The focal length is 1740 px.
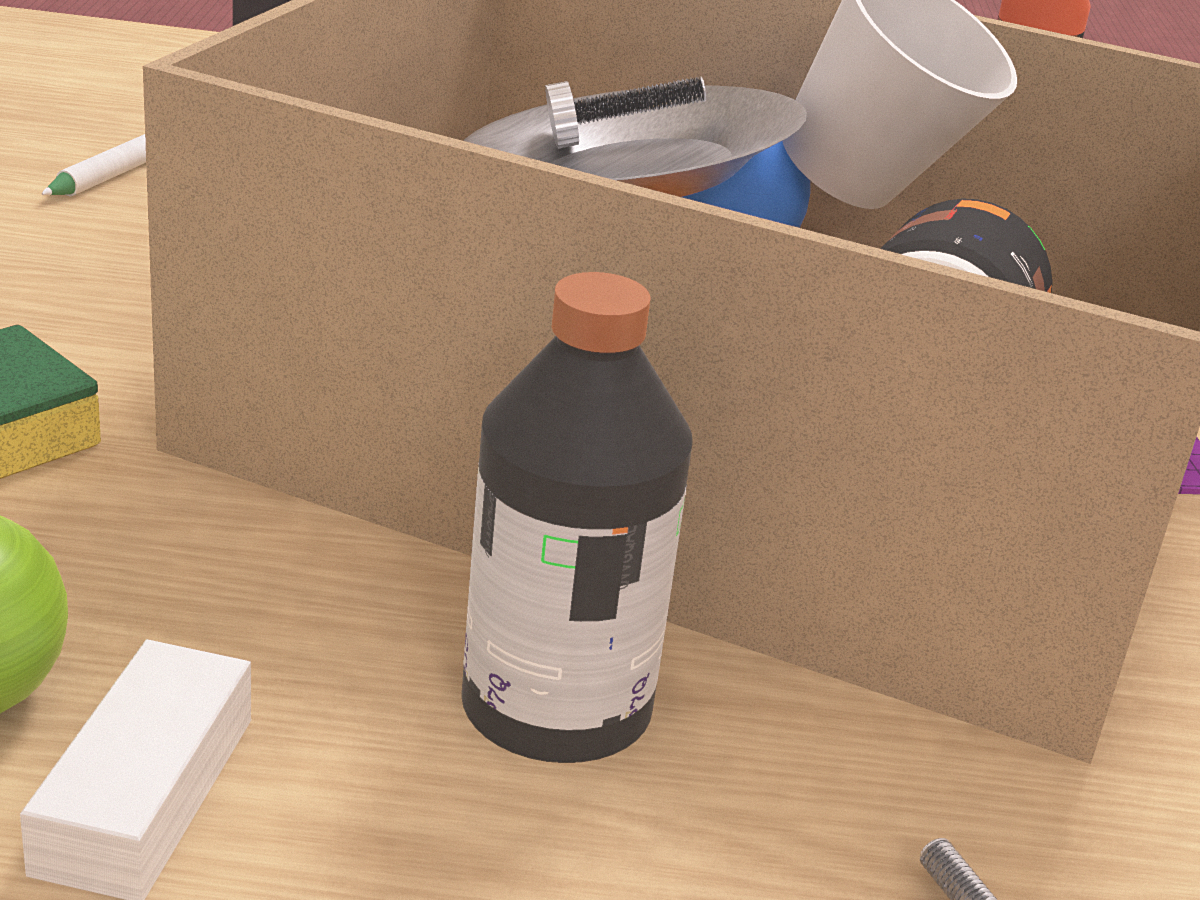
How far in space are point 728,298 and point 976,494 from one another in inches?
4.27

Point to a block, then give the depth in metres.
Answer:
(137, 771), 0.537 metres

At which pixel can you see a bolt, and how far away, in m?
(613, 105), 0.784 m

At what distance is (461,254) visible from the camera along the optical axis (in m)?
0.637

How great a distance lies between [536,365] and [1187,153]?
401 mm

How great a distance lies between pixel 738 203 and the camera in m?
0.789

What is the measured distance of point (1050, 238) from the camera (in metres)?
0.851

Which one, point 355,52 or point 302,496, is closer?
point 302,496

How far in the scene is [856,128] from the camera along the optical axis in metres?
0.760

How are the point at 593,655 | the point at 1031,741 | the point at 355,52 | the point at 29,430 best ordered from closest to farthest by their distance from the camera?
1. the point at 593,655
2. the point at 1031,741
3. the point at 29,430
4. the point at 355,52

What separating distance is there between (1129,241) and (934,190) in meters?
0.097

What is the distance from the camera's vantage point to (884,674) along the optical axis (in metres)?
0.646

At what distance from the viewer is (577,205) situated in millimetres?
609

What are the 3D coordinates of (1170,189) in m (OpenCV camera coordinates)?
(0.268, -0.122, 0.818)

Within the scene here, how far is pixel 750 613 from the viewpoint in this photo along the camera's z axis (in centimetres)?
65.8

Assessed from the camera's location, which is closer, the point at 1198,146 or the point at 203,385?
the point at 203,385

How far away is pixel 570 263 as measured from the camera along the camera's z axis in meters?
0.620

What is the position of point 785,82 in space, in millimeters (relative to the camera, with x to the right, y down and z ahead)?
(92, -183, 869)

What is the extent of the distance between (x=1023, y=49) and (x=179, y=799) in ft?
1.707
